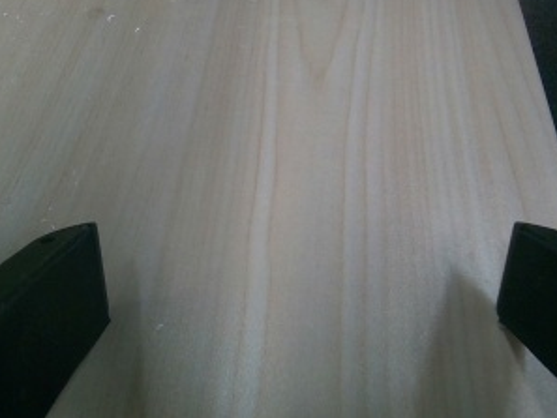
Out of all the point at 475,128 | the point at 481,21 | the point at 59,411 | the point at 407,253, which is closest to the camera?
the point at 59,411

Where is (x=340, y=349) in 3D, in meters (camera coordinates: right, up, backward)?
(0.015, -0.033, -0.097)

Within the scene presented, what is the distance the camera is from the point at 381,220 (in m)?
0.114

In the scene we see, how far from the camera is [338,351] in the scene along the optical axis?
97 mm

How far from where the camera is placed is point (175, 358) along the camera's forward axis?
0.307 feet

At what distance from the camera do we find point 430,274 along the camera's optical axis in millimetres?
107

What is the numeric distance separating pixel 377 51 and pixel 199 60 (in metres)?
0.062

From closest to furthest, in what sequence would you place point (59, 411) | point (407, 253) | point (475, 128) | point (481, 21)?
point (59, 411) → point (407, 253) → point (475, 128) → point (481, 21)

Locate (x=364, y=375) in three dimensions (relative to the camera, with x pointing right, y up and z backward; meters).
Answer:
(0.020, -0.039, -0.095)

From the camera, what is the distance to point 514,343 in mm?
101

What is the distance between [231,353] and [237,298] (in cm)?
1.3

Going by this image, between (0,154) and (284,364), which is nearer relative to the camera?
(284,364)

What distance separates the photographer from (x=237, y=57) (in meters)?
0.138

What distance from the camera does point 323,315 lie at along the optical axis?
0.330 ft

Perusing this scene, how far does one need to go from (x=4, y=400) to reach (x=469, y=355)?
0.315ft

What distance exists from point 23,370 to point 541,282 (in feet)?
0.294

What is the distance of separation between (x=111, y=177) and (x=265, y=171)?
0.144ft

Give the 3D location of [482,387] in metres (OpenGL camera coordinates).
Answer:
(0.047, -0.041, -0.096)

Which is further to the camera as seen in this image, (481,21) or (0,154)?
(481,21)

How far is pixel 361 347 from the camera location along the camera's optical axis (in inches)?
3.84

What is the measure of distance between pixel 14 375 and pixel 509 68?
16.3cm

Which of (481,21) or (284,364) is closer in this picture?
(284,364)

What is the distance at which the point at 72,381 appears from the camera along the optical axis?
9.0 centimetres
